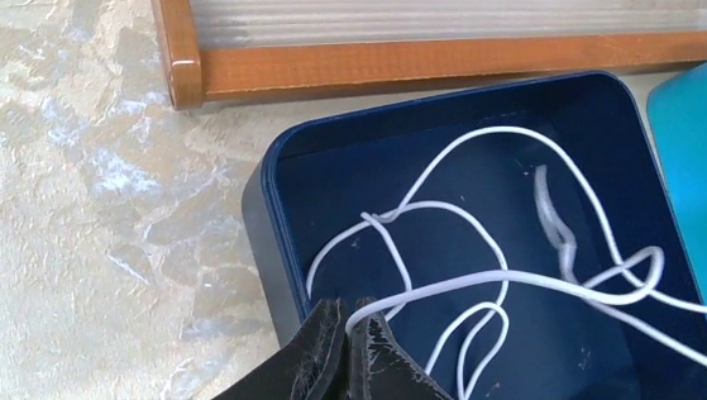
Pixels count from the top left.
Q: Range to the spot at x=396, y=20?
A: approximately 0.289 m
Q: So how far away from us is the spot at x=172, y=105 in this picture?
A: approximately 0.244 m
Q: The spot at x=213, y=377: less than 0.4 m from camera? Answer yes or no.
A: yes
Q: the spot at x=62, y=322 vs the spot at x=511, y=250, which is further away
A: the spot at x=511, y=250
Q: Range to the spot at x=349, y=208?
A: approximately 0.257 m
